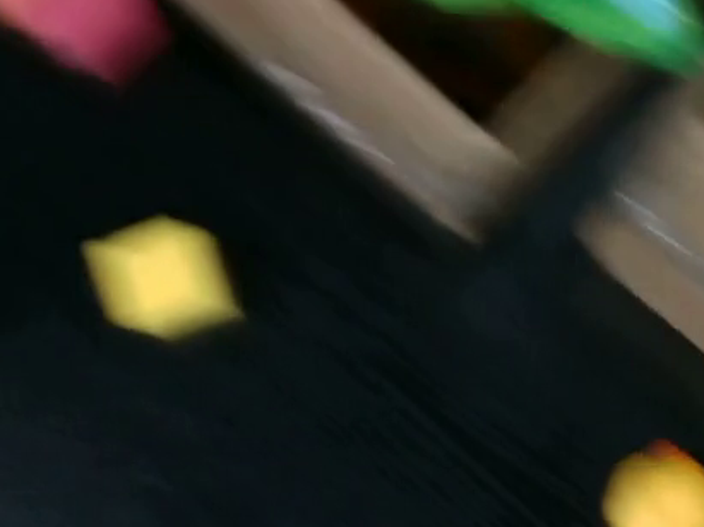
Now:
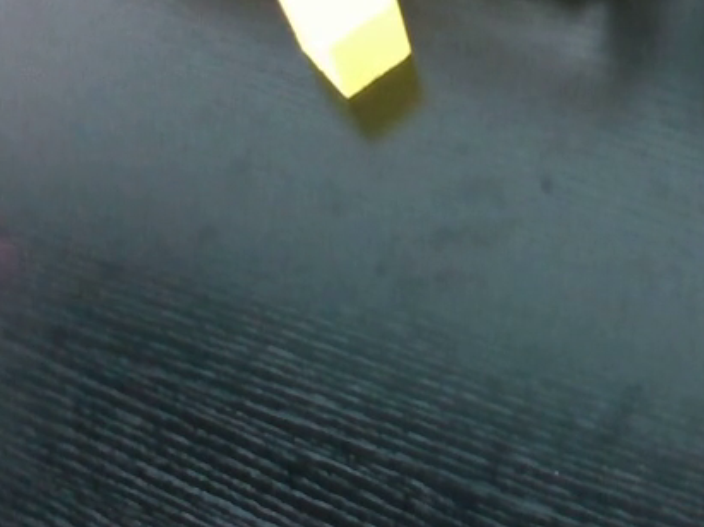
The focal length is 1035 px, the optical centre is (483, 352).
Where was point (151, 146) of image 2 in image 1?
out of view
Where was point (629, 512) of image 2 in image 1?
out of view
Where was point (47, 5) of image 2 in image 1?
out of view
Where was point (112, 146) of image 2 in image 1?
out of view
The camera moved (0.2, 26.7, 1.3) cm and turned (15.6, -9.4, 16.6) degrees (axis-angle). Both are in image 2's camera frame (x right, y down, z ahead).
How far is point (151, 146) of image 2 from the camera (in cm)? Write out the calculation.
Match in image 1: out of view, so can't triangulate
Depth ≈ 44.0 cm
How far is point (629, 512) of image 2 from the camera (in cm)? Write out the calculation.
Match in image 1: out of view, so can't triangulate
Depth ≈ 36.3 cm
